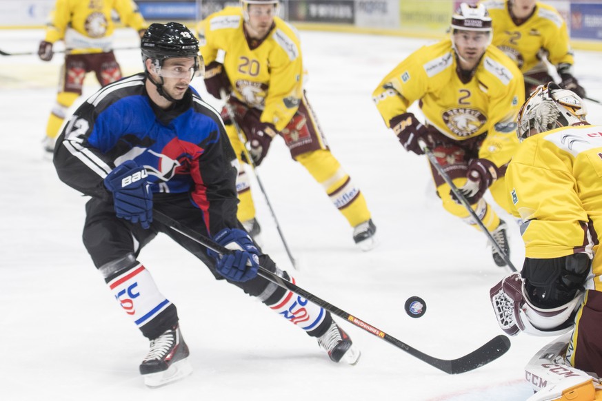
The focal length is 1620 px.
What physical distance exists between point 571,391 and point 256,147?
4.49 m

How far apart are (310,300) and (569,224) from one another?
5.37 feet

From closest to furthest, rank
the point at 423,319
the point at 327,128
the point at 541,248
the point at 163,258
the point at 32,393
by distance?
1. the point at 541,248
2. the point at 32,393
3. the point at 423,319
4. the point at 163,258
5. the point at 327,128

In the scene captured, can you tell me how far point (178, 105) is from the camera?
5.07 meters

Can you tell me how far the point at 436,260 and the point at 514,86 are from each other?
3.33 feet

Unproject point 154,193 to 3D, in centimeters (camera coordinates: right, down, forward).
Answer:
(-48, -2, 533)

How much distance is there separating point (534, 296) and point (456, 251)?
168 inches

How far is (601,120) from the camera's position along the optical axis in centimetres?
1137

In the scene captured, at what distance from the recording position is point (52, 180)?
10406mm

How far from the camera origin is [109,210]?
16.6ft

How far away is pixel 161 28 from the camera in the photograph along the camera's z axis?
4.97 m

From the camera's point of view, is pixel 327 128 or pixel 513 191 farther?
pixel 327 128

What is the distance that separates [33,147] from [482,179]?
5906mm

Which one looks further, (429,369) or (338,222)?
(338,222)

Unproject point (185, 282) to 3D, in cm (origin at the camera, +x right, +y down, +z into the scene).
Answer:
(-50, 36, 702)

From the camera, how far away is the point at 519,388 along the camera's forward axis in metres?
4.86

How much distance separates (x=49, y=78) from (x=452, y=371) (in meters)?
13.7

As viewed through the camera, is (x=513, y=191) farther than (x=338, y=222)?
No

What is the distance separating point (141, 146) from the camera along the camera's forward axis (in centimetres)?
511

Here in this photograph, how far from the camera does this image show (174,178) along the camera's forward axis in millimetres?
5320

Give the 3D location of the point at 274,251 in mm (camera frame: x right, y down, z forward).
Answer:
(-134, 253, 8102)

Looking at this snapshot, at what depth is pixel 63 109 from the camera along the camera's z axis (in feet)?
37.5

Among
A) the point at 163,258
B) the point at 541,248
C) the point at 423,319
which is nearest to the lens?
the point at 541,248
